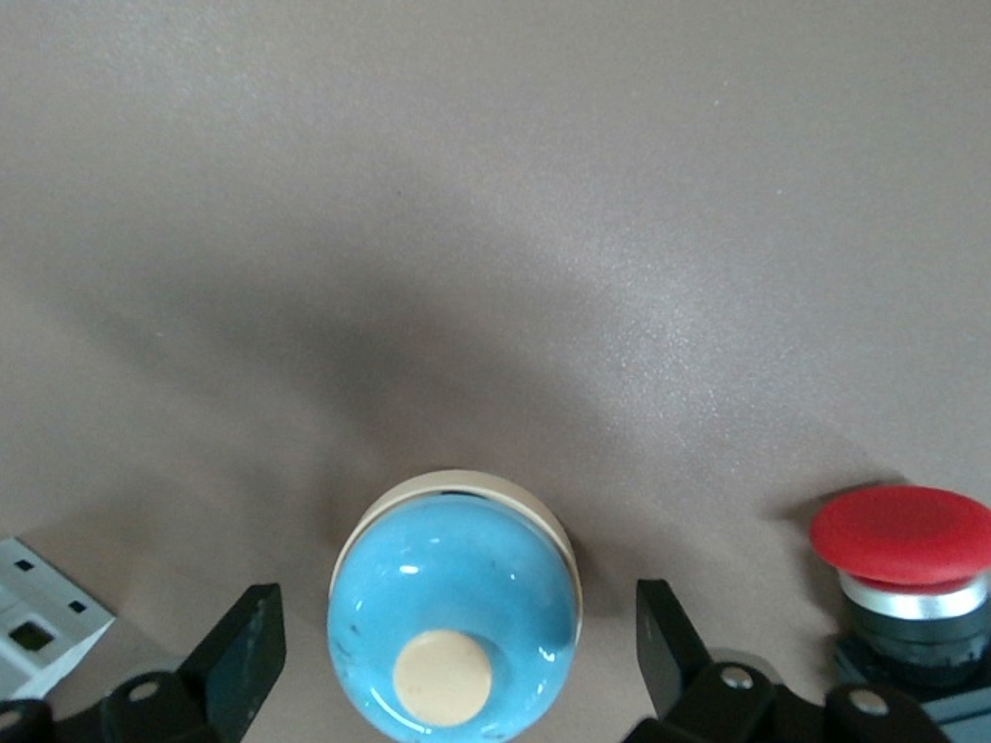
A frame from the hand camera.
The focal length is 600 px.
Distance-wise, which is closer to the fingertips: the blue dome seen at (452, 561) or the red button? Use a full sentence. Given the blue dome and the red button, the closer one to the gripper is the blue dome.
